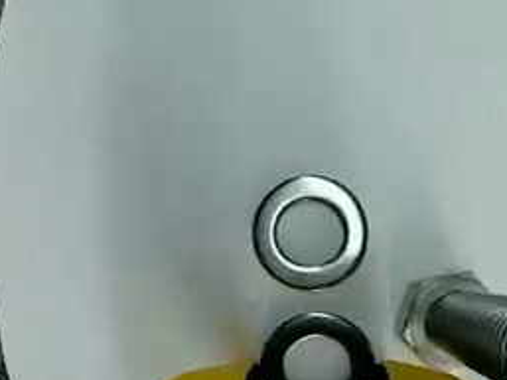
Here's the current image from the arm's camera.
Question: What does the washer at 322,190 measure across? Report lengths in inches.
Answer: 1.4in.

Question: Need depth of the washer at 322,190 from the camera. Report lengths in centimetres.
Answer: 13.7cm.

